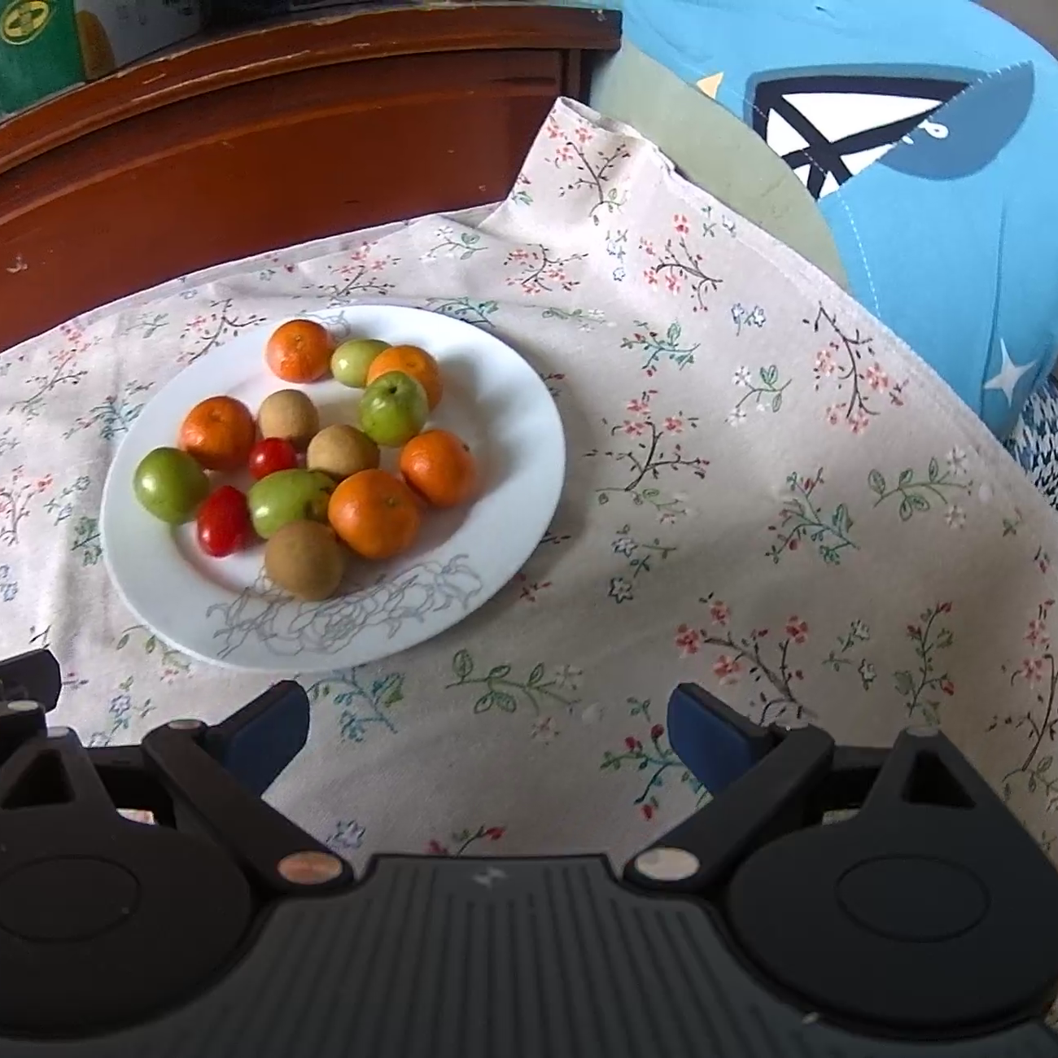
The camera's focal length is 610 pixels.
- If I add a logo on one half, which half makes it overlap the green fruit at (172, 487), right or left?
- left
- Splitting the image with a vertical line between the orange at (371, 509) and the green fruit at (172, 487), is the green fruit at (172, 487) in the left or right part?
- left
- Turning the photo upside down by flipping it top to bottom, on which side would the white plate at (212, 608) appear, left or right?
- left
